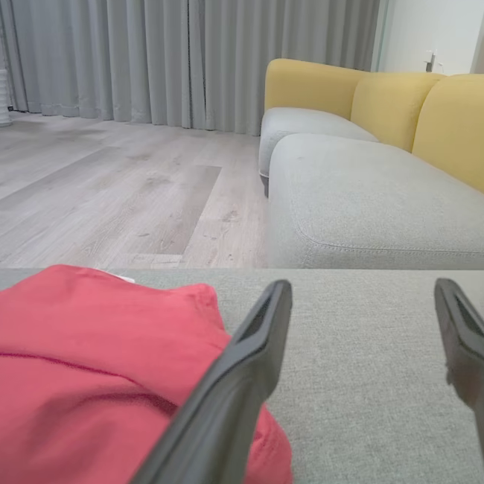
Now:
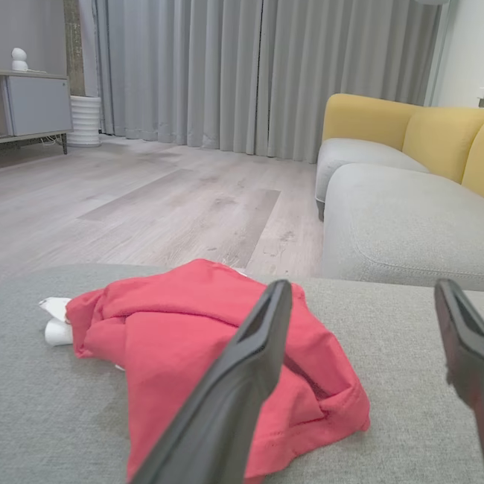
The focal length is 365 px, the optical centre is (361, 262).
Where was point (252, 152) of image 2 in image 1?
[188, 125]
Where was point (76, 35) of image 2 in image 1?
out of view
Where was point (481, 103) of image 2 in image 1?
[428, 67]
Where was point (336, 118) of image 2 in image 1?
[277, 85]
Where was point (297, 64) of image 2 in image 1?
[232, 26]
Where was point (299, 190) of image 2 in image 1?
[242, 165]
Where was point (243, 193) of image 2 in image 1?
[179, 171]
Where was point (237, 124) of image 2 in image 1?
[170, 95]
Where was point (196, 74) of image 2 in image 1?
[118, 39]
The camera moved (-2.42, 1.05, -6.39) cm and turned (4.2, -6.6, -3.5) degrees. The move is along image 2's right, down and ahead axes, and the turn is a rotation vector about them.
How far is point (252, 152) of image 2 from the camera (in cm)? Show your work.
Match in image 1: (188, 125)
Lens distortion: small
With the camera's turn undone = (188, 125) rotated by (-4.2, 6.6, 3.5) degrees = (248, 152)
Shift in x = 248 - 252 = -4 px, too small to triangulate
Depth by eye: about 345.8 cm
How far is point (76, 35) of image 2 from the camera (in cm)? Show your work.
Match in image 1: out of view, so can't triangulate
Depth by eye: about 242.6 cm
